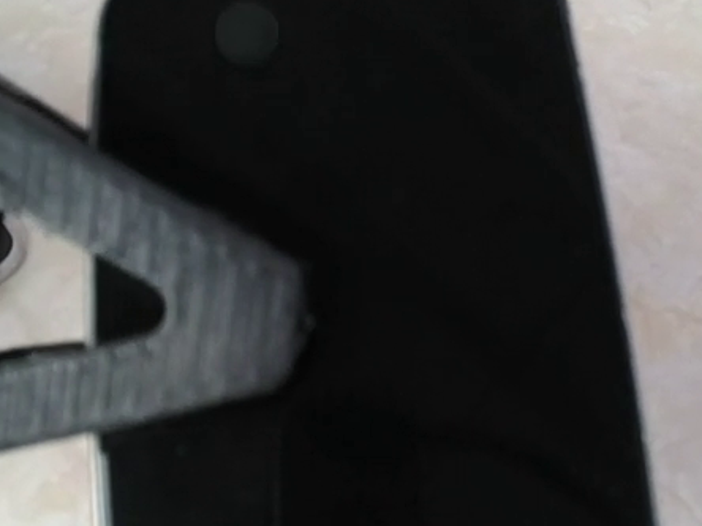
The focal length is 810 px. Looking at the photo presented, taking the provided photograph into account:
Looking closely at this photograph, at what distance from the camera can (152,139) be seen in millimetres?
107

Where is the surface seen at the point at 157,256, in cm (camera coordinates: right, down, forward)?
(-2.2, -0.1, 9.1)

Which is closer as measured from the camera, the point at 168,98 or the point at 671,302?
the point at 168,98

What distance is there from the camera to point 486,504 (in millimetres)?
97

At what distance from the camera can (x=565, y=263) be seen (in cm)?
10.5

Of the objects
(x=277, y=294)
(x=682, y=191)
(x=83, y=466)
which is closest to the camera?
(x=277, y=294)

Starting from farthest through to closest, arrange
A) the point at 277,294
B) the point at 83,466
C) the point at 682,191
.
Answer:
the point at 682,191 > the point at 83,466 > the point at 277,294

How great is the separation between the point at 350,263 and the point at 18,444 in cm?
4.7

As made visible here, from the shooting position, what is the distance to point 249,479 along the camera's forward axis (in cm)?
9.7

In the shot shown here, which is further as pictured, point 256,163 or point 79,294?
point 79,294

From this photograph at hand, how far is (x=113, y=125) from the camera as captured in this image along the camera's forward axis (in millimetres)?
107

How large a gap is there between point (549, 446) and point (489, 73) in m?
0.052

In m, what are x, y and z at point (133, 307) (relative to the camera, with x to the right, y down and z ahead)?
(-0.027, 0.006, 0.100)

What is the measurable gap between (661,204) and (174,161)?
25.5cm

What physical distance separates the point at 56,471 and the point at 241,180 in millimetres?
209

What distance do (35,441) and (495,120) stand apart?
0.073 m

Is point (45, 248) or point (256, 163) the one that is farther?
point (45, 248)

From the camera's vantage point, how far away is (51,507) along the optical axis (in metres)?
0.269

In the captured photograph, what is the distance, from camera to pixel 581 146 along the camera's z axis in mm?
110

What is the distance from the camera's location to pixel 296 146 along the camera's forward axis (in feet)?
0.356

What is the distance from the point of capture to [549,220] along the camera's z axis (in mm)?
106

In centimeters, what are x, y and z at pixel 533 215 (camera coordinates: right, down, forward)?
(2.4, -0.6, 10.6)
